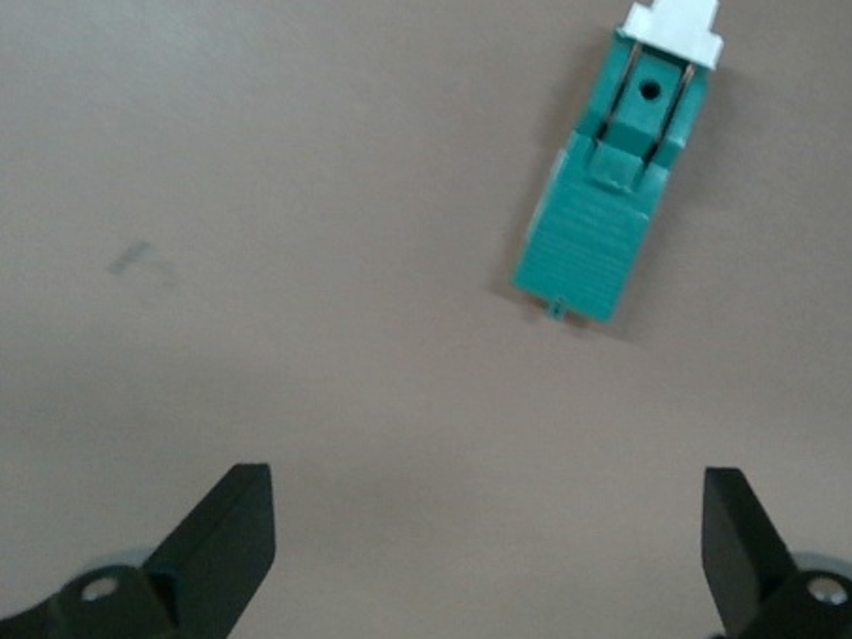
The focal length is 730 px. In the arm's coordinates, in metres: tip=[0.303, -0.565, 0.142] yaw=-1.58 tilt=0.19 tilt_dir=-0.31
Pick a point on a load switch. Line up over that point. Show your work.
Load switch: pixel (617, 178)
Going straight down, the gripper lands at: (491, 408)
Offset right in the picture ≈ 0.051 m
Offset up in the picture ≈ 0.095 m
Picture right, in the arm's axes = (cos(yaw), sin(yaw)) = (cos(-1.58), sin(-1.58)) = (-0.009, -1.000)
Picture up, in the arm's axes = (-sin(yaw), cos(yaw)) = (1.000, -0.009)
Move = offset right × picture right + offset up × picture up = 0.051 × (-0.009, -1.000) + 0.095 × (1.000, -0.009) = (0.095, -0.052) m
Target = tip + move = (0.303, -0.565) + (0.095, -0.052) = (0.398, -0.617) m
Length of the move = √(0.095² + (-0.052)²) = 0.108 m
Lined up to begin with (within 0.02 m)? 0.108 ≥ 0.02, so no
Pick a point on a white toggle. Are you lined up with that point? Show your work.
White toggle: pixel (673, 25)
Going straight down, the gripper lands at: (491, 408)
Offset right in the picture ≈ 0.073 m
Offset up in the picture ≈ 0.152 m
Picture right, in the arm's axes = (cos(yaw), sin(yaw)) = (cos(-1.58), sin(-1.58)) = (-0.009, -1.000)
Picture up, in the arm's axes = (-sin(yaw), cos(yaw)) = (1.000, -0.009)
Move = offset right × picture right + offset up × picture up = 0.073 × (-0.009, -1.000) + 0.152 × (1.000, -0.009) = (0.151, -0.074) m
Target = tip + move = (0.303, -0.565) + (0.151, -0.074) = (0.454, -0.639) m
Length of the move = √(0.151² + (-0.074)²) = 0.168 m
Lined up (within 0.02 m)? 0.168 ≥ 0.02, so no
